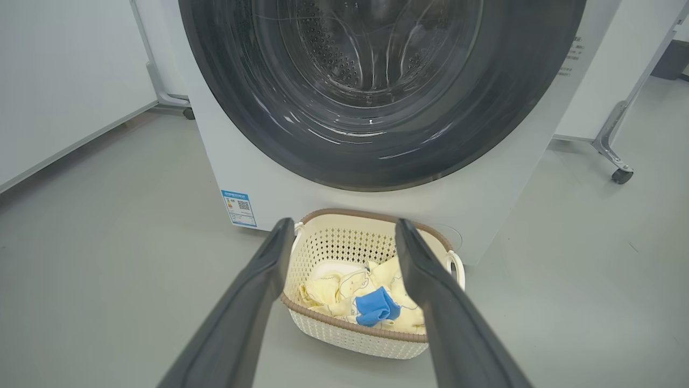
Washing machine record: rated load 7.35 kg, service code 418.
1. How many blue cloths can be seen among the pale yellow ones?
There is one blue cloth.
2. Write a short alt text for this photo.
Laundry basket in front of a washing machine
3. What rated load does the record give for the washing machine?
7.35 kg
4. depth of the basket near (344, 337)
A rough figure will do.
386 mm
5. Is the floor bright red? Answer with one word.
No
